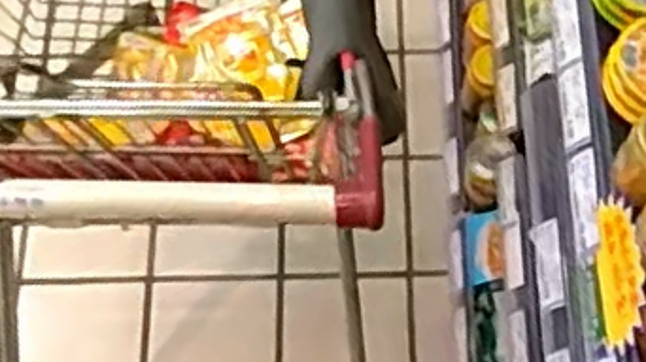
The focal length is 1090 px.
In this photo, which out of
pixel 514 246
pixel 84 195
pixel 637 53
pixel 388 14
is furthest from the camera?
pixel 388 14

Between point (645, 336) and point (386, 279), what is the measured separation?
0.87 metres

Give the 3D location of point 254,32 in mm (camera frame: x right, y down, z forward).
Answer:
(-82, -178, 1311)

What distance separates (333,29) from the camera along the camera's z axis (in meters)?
0.95

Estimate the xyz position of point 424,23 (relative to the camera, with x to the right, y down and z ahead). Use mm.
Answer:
(179, -280, 1922)

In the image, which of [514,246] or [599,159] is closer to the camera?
[599,159]

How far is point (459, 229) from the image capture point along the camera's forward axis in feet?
5.30

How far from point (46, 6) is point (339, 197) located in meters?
0.79

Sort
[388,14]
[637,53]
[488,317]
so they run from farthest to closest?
[388,14] > [488,317] > [637,53]

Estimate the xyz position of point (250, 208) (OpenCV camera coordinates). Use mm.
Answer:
(-49, 18, 738)

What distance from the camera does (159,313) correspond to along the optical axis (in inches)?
67.40

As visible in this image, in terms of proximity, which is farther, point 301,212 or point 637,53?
point 637,53

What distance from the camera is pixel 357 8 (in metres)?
0.96

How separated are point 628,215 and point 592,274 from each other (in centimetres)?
6.9

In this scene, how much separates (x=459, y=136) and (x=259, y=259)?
377 millimetres

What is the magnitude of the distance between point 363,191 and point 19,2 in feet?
2.53

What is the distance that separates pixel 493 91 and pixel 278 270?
461 millimetres

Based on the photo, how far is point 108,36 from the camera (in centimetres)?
140.6

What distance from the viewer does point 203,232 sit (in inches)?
68.95

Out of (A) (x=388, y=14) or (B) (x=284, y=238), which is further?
(A) (x=388, y=14)

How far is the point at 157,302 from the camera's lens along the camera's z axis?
67.69 inches

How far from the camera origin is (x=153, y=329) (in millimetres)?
1699

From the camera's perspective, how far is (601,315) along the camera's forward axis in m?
0.91
